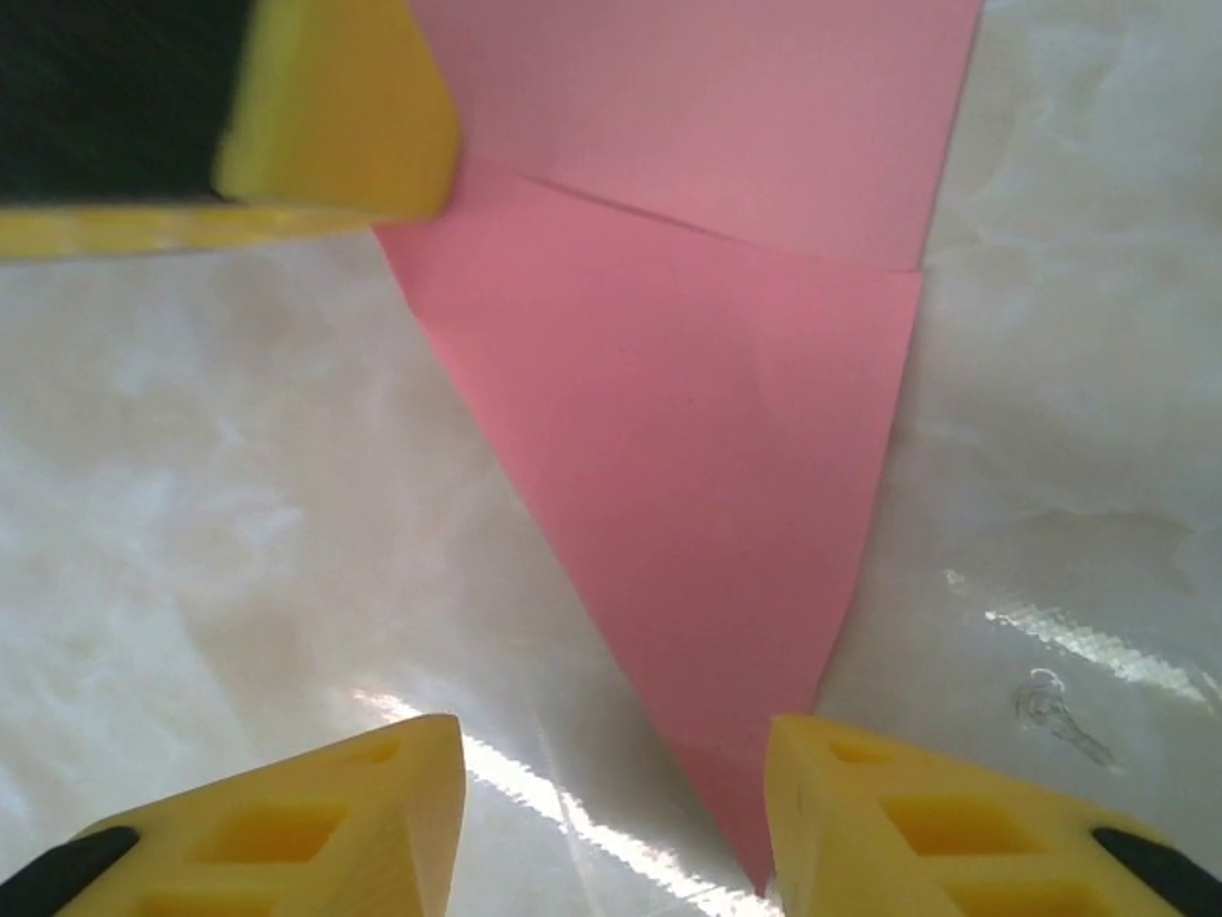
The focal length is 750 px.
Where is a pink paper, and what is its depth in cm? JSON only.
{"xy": [783, 125], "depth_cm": 11.6}
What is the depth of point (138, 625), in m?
0.145
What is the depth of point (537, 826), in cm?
12.1
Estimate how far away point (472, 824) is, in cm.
12.4
